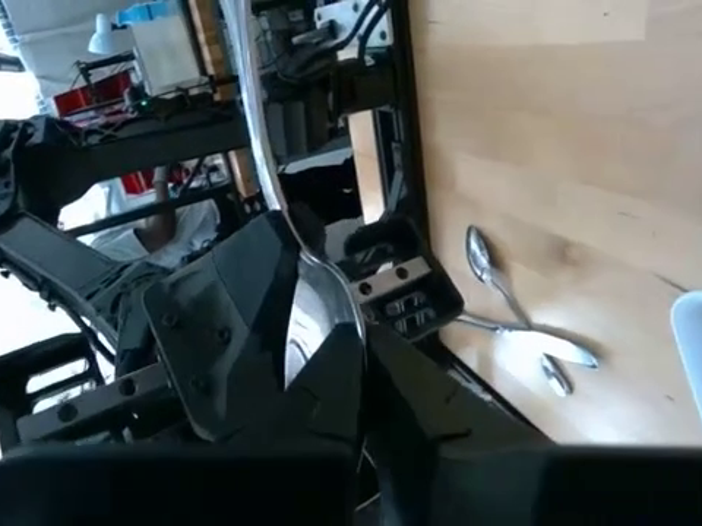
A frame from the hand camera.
depth at the spot at pixel 236,376: 6.2 in
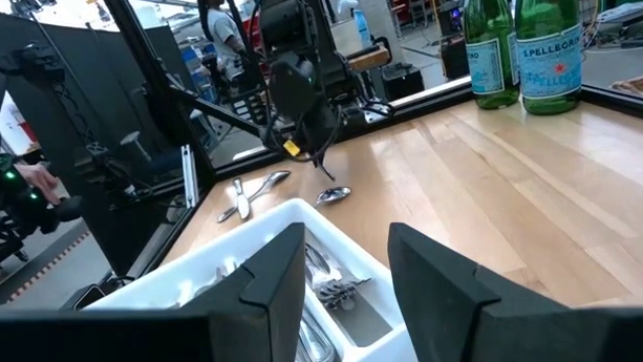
depth at the spot at pixel 138,190: 35.0 in
